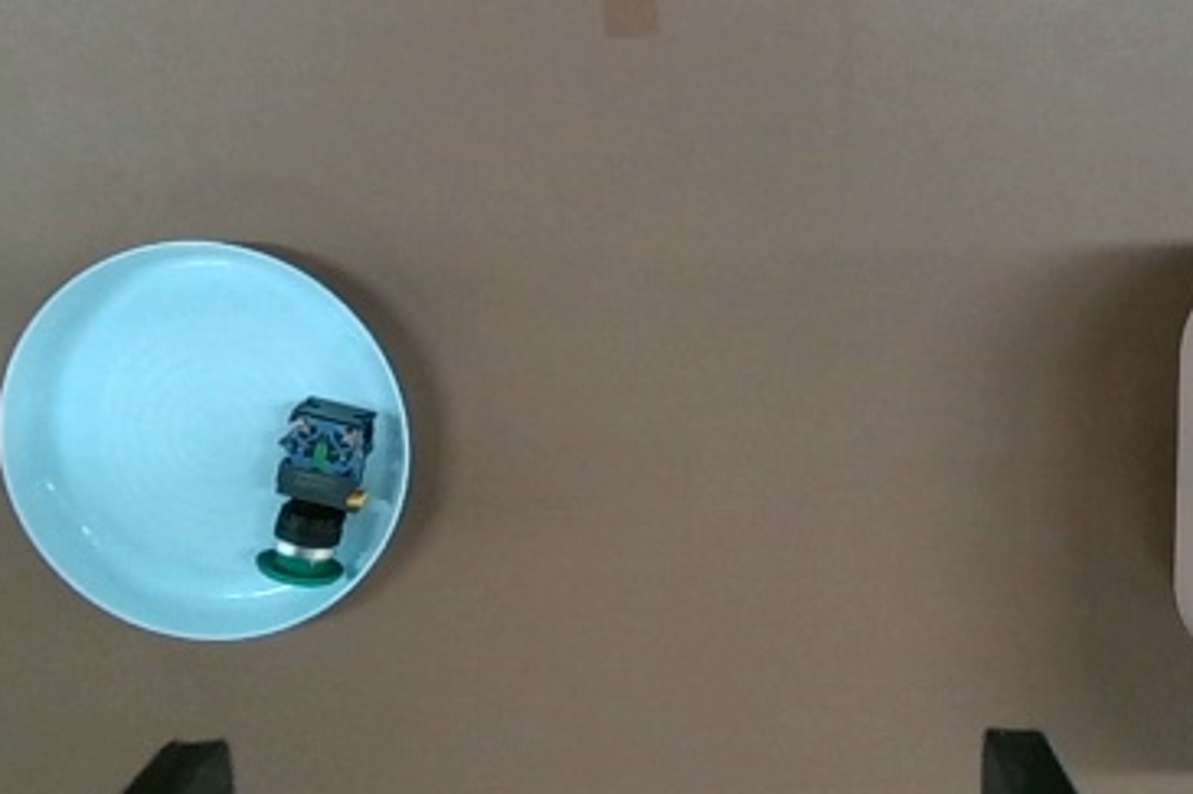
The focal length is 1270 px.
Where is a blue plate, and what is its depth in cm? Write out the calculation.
Location: (158, 370)
Endpoints: (1, 441), (406, 441)
Size in pixels = 406 − 1 = 405 px
Actual size ≈ 18.2 cm
Distance = focal length × actual size ÷ size in pixels = 1270 × 18.2 ÷ 405 = 57.1 cm
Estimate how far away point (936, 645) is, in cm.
59.2
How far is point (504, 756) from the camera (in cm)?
60.1
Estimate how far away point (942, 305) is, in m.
0.569
